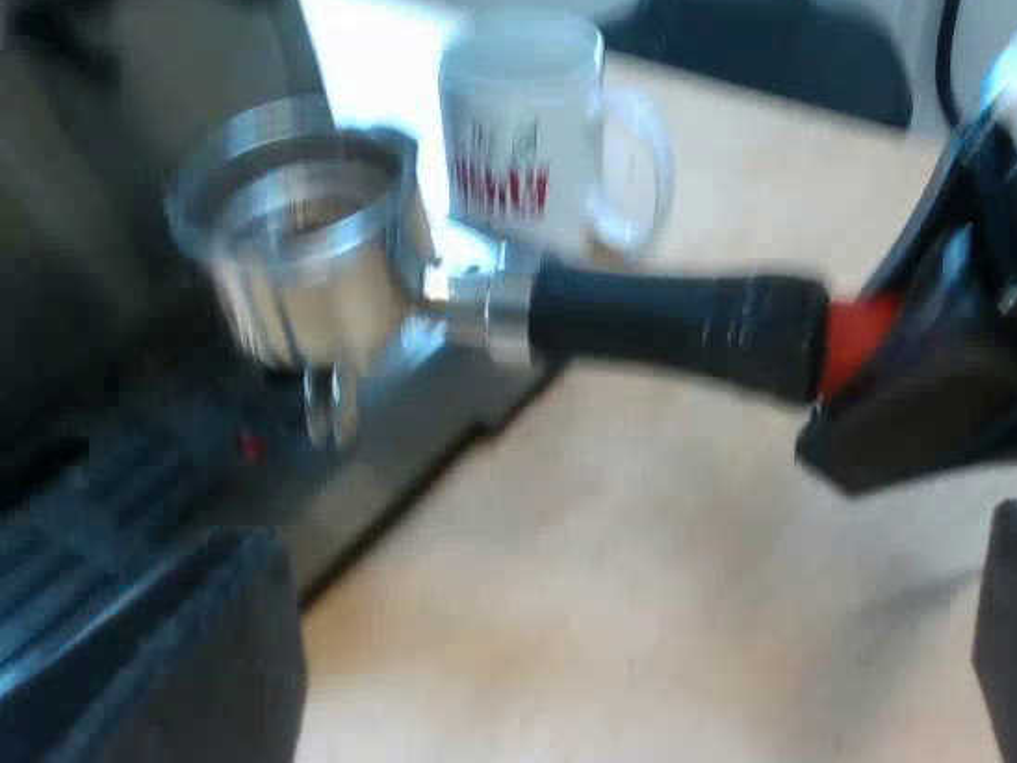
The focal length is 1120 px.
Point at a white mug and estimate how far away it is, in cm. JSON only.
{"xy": [526, 103], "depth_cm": 51.4}
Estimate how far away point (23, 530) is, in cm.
36.3
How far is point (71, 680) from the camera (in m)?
0.086
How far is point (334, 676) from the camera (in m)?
0.387
